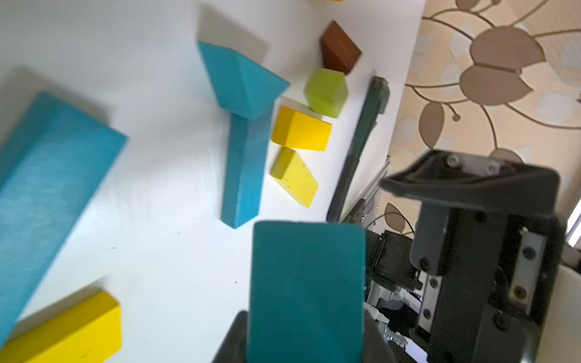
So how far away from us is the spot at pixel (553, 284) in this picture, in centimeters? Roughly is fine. 14 cm
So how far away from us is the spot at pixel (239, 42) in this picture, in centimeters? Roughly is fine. 18 cm
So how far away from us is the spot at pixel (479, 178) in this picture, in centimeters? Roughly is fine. 16 cm
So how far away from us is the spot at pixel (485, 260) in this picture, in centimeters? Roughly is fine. 16 cm
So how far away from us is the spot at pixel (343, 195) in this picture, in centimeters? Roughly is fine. 45 cm
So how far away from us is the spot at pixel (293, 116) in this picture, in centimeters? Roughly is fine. 24 cm
